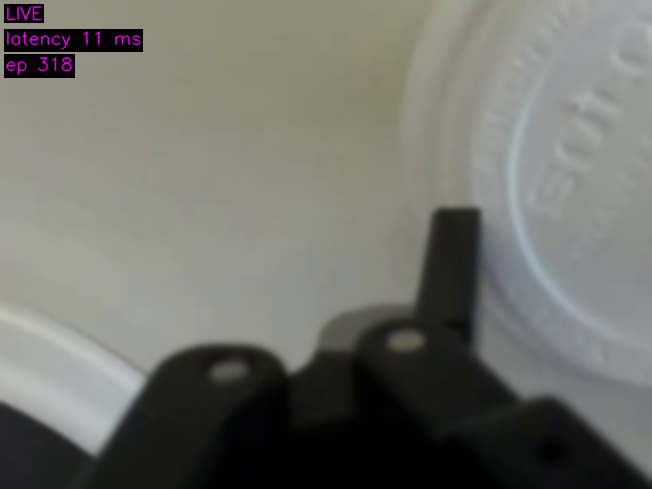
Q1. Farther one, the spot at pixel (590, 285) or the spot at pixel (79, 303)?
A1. the spot at pixel (79, 303)

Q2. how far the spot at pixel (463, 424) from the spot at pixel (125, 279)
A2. about 23.9 cm

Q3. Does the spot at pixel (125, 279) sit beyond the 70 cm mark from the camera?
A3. no

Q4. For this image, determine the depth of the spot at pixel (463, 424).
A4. about 10.0 cm

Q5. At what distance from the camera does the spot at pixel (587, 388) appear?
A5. about 33.0 cm

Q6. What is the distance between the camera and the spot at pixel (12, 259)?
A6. about 32.9 cm

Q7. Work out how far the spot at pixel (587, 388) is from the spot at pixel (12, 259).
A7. about 17.6 cm

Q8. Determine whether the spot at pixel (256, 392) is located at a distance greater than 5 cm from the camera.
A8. yes

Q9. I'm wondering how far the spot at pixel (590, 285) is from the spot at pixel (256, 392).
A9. about 7.4 cm

